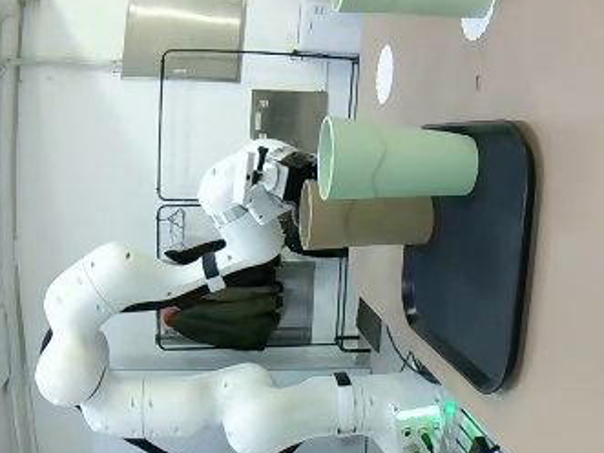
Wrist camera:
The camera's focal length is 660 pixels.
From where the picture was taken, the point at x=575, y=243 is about 0.482 m away.
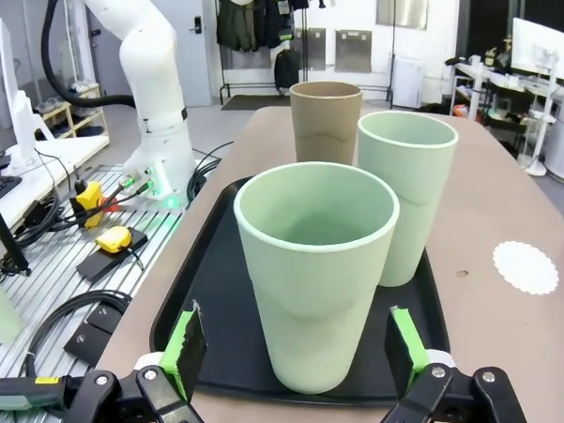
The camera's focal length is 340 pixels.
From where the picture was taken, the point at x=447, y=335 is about 0.257 m away.
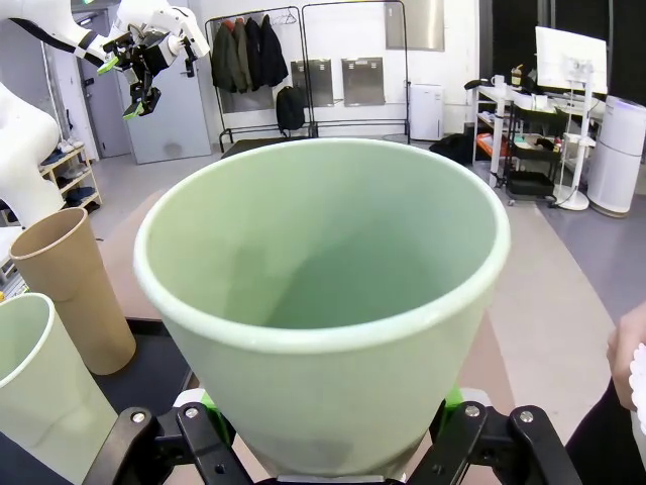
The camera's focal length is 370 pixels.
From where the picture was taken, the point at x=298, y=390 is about 0.060 m away.
